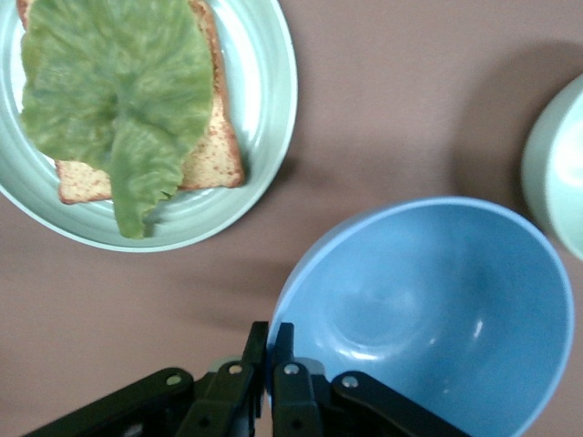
front-most of pixel (385, 248), pixel (298, 361):
pixel (298, 361)
depth of pixel (408, 19):
9 inches
pixel (298, 361) to pixel (277, 52) dist:
7 inches
pixel (522, 208) behind pixel (334, 273) (depth):
3 inches
